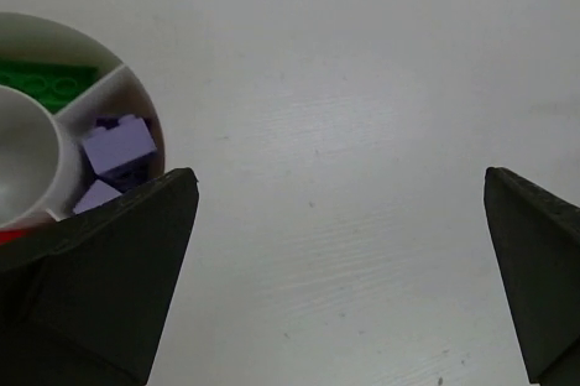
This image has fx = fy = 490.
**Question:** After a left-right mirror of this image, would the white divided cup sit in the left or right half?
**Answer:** right

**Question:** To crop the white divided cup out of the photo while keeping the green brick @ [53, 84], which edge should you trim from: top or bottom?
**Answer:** bottom

